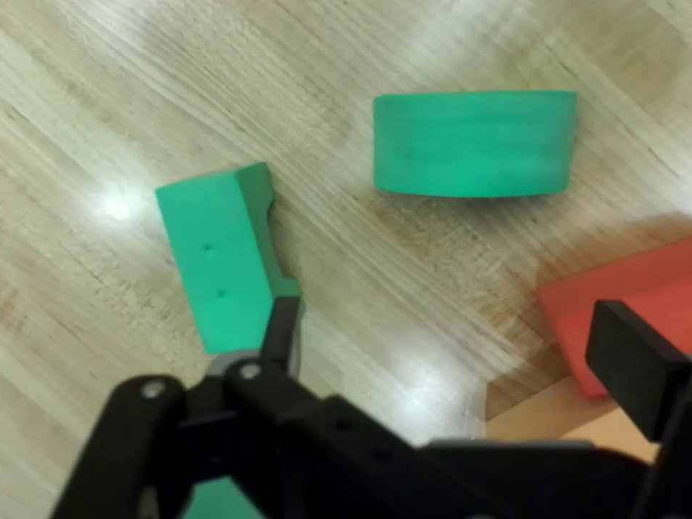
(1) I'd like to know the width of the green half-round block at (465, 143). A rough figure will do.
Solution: Approximately 36 mm.
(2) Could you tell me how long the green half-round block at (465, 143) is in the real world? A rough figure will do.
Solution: Probably 75 mm.
